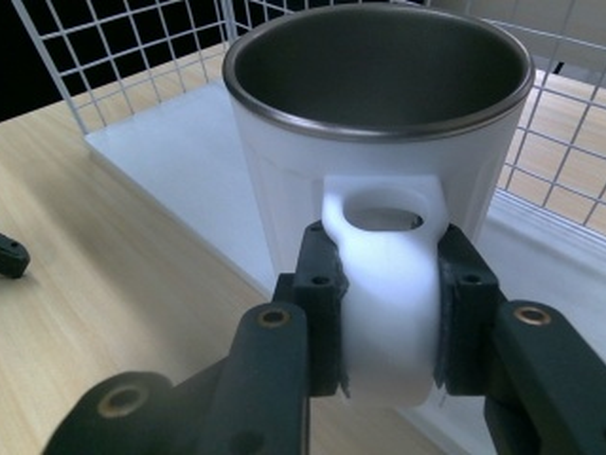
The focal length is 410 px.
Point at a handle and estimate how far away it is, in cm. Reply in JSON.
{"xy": [385, 213], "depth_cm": 11.0}
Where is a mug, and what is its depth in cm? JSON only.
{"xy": [379, 90], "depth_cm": 18.9}
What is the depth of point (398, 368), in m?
0.080
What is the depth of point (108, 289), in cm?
23.4
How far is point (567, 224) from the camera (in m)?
0.244
